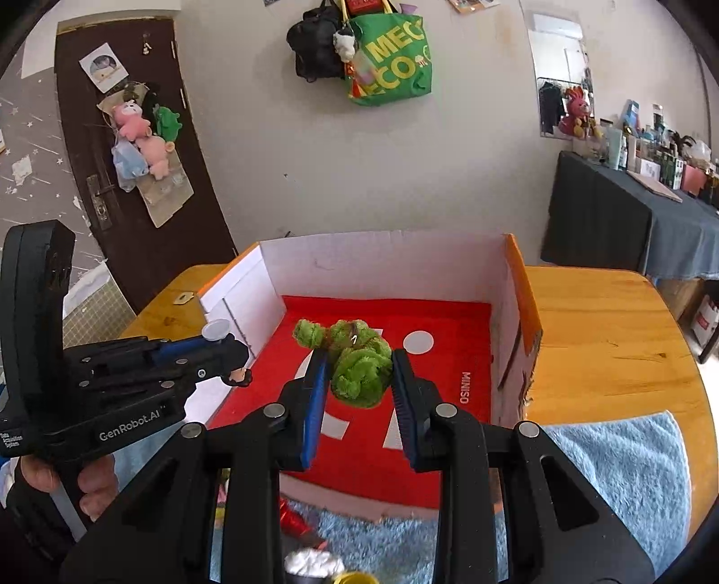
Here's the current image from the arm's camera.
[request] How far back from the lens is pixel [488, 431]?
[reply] Around 2.6 inches.
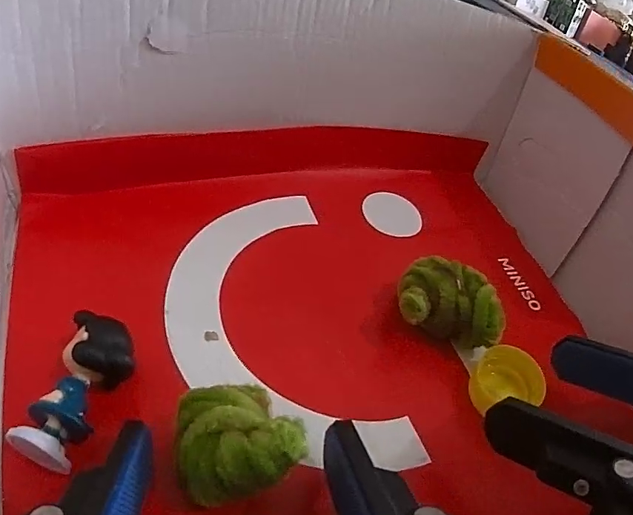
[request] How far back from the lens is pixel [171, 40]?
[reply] Around 6.6 inches.
